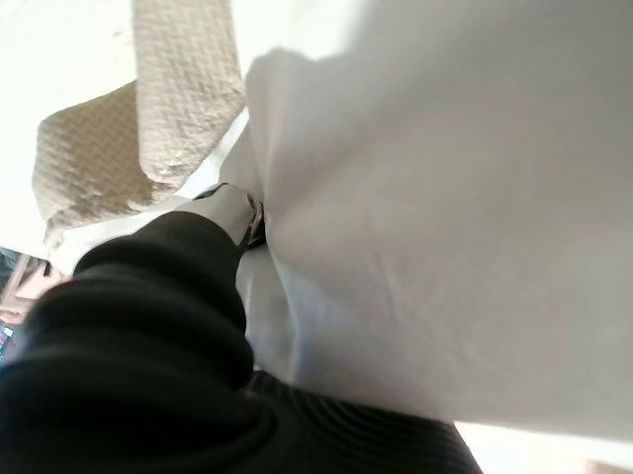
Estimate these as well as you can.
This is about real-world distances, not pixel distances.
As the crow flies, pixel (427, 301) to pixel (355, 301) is 0.9 inches.
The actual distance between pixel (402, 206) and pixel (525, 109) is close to 1.8 inches.
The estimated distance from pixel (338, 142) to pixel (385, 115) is 0.7 inches.
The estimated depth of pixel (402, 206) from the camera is 4.1 inches.
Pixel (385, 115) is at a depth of 4.0 inches.
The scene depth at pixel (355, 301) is 4.0 inches.
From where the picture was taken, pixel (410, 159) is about 4.1 inches away.
